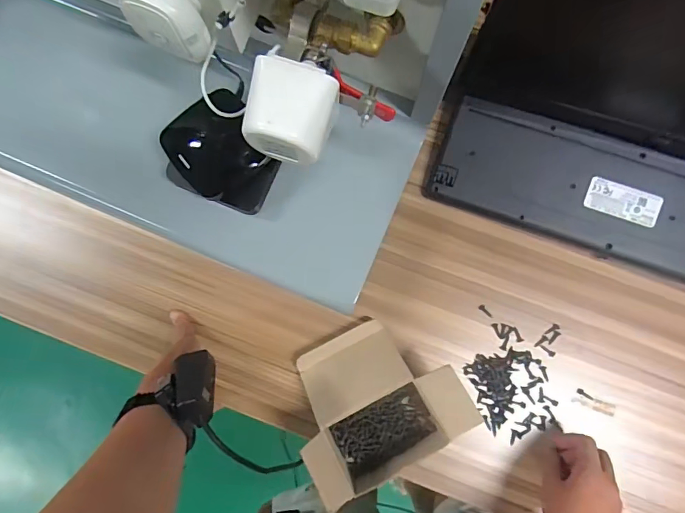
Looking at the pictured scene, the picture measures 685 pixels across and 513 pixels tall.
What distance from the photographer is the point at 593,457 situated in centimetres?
47.8

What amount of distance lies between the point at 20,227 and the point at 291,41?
0.48m

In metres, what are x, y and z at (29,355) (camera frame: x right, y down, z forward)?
(-1.048, 0.333, 1.451)

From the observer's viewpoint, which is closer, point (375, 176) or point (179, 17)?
point (179, 17)

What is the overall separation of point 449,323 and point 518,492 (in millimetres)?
216

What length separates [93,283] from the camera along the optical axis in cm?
58.3

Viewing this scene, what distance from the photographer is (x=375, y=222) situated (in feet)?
1.67

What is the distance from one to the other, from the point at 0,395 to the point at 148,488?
147.3 centimetres

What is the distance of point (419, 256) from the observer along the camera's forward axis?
571 mm

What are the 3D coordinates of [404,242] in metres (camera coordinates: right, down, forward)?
(0.081, -0.018, 0.569)

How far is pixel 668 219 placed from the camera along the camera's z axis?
1.801ft

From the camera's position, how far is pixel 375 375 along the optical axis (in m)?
0.51

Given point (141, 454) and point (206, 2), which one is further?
point (206, 2)

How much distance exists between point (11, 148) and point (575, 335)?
0.86m

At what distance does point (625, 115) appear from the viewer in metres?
0.60

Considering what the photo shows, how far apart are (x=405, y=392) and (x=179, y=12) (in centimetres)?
45.7

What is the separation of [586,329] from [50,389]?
63.26 inches

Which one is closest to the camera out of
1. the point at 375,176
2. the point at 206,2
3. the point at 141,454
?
the point at 141,454

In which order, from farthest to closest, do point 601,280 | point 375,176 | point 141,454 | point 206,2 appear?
1. point 601,280
2. point 375,176
3. point 206,2
4. point 141,454

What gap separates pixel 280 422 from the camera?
545mm

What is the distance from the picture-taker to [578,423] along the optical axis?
0.54m

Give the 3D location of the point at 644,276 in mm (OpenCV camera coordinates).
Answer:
(383, 26, 550)

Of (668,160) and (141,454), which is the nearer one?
(141,454)
